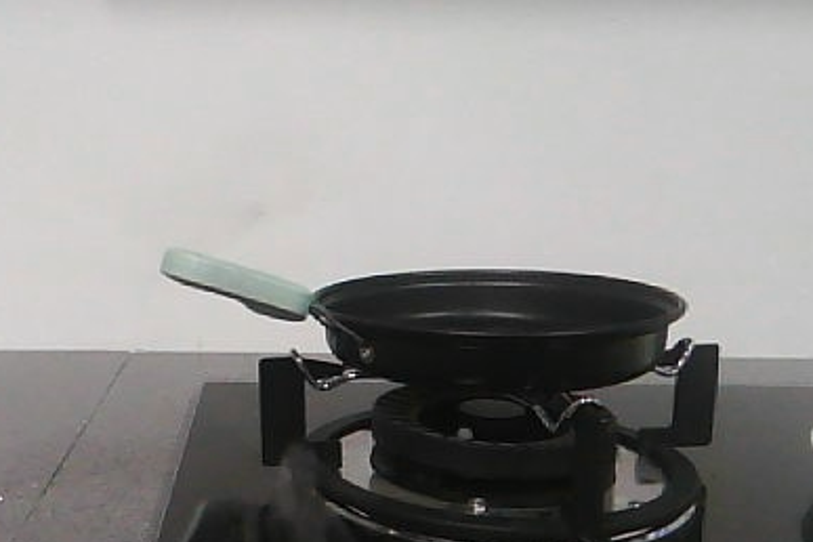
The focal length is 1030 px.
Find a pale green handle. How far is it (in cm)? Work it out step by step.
Pixel: (282, 301)
Opposite edges: (162, 259), (308, 308)
Span in the image = √((308 - 162)² + (308 - 259)²) = 154 px
Actual span ≈ 6.2 cm
Distance = focal length · actual span / span in the image = 1030 · 6.2 / 154 = 41.5 cm
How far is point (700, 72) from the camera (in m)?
0.706
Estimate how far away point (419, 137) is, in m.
0.721
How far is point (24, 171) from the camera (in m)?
0.730
